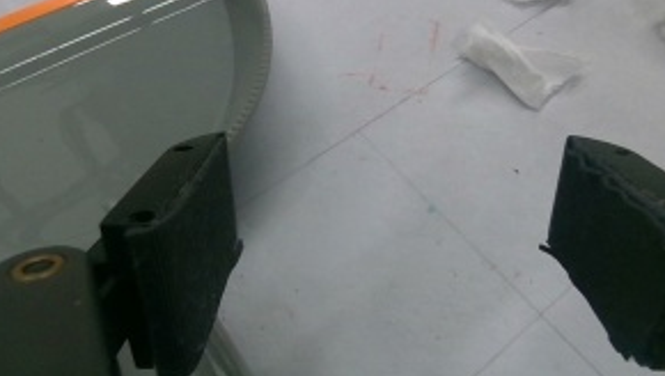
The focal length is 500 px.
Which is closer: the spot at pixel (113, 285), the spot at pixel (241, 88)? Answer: spot at pixel (113, 285)
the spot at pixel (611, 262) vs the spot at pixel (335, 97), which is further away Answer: spot at pixel (335, 97)
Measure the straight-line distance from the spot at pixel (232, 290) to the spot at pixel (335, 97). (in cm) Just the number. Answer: 8.6
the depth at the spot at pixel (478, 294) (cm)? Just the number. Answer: 15.7
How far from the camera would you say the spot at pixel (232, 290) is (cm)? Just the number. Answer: 16.3
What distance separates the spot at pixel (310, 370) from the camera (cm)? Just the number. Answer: 14.8
